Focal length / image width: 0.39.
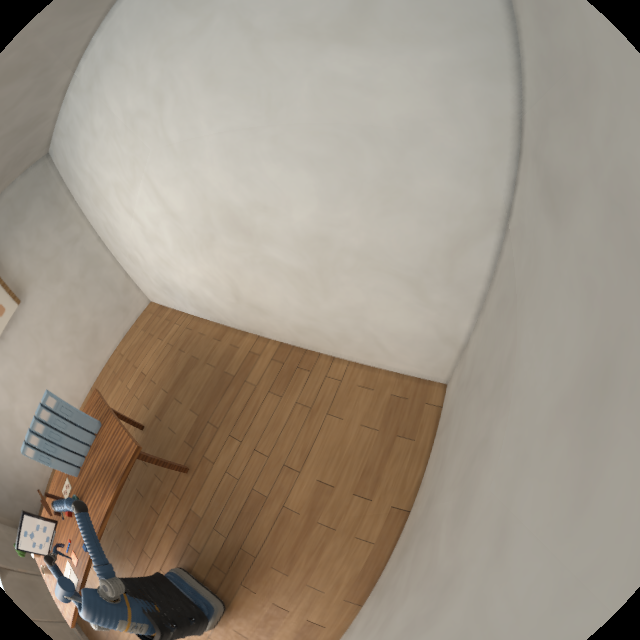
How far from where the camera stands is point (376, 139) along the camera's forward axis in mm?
690

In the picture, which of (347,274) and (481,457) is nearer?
(481,457)

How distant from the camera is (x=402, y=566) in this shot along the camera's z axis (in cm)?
70.5

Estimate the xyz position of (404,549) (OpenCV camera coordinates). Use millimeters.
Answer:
(436, 1185, 857)

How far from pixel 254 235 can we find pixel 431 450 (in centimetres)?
181.8

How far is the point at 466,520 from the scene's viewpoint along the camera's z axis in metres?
0.417

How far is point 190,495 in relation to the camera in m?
1.563

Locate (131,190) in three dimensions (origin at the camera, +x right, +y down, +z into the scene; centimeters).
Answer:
(-149.3, -102.6, 140.5)

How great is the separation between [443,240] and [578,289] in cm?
70.9

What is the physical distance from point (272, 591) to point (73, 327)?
386.6cm

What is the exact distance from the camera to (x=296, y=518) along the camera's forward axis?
4.491 ft

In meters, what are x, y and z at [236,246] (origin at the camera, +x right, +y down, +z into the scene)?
(-0.531, -0.467, 1.490)

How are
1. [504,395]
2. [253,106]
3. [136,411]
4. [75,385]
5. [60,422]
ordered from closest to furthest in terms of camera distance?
[504,395]
[253,106]
[60,422]
[136,411]
[75,385]

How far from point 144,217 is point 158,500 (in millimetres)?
2525

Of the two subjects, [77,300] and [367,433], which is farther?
[77,300]

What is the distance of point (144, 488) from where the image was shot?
162.0 cm

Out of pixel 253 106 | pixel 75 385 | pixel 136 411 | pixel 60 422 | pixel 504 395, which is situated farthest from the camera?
pixel 75 385

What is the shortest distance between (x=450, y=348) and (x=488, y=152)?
114.8 centimetres

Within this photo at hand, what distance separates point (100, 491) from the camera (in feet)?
3.187

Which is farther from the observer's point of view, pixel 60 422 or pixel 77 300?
pixel 77 300

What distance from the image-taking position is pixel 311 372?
6.917 ft

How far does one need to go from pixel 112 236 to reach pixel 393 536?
4066mm

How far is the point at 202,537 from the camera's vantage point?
1.312 m
